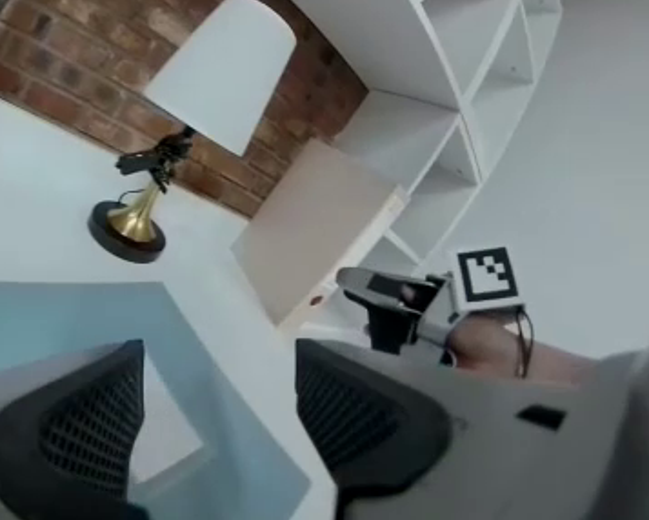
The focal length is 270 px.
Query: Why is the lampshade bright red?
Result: The lampshade isn't red; it is white.
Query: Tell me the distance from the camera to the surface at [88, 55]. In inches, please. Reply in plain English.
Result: Looking through the camera, the surface at [88, 55] is about 10.5 inches away.
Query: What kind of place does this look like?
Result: It looks like an indoor room with a white desk-like surface, white shelving and a patch of brick wall.
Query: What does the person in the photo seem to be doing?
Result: Someone seems to be using a hand-held gripper with a square black-and-white marker on it to work around the white cabinet or drawer.
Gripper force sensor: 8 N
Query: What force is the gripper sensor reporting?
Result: 8 N
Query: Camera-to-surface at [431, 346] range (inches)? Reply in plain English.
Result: Looking through the camera, the surface at [431, 346] is about 11.1 inches away.
